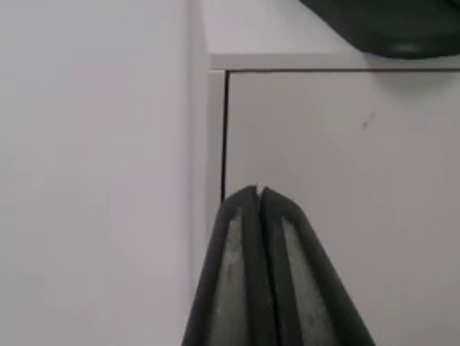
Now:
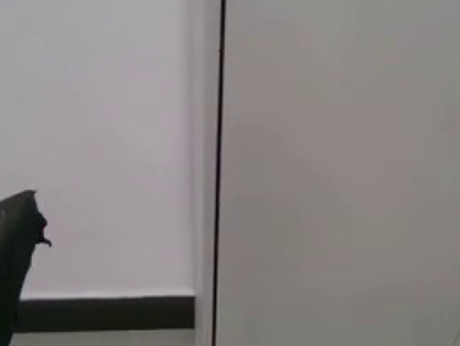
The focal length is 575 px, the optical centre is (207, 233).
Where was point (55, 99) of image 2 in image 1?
[66, 229]
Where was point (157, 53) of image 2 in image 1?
[160, 193]
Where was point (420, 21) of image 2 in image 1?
[390, 267]
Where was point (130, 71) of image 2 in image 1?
[135, 207]
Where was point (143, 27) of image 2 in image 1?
[147, 173]
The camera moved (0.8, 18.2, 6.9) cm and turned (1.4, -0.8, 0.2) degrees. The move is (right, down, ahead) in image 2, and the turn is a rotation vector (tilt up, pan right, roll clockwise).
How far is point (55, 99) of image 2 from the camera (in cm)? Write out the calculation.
Same point in image 1: (66, 229)
Lens distortion: small
Corrected for the turn = (66, 229) rotated by (-1.4, 0.8, -0.2) degrees = (74, 244)
Shift in y = 244 − 99 = 145 px
Pixels from centre = 244 − 233 = 11 px
Depth = (focal length × move down − pixels from centre × move ahead) / shift = (575 × 18.2 − 11 × 6.9) / 145 = (10465 − 75.9) / 145 = 10389.1 / 145 = 71.6 cm
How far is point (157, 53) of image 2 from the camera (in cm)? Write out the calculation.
Same point in image 1: (160, 193)
Lens distortion: small
Corrected for the turn = (160, 193) rotated by (-1.4, 0.8, -0.2) degrees = (168, 207)
Shift in y = 207 − 53 = 154 px
Pixels from centre = 207 − 233 = -26 px
Depth = (focal length × move down − pixels from centre × move ahead) / shift = (575 × 18.2 − (-26) × 6.9) / 154 = (10465 − (-179.4)) / 154 = 10644.4 / 154 = 69.1 cm
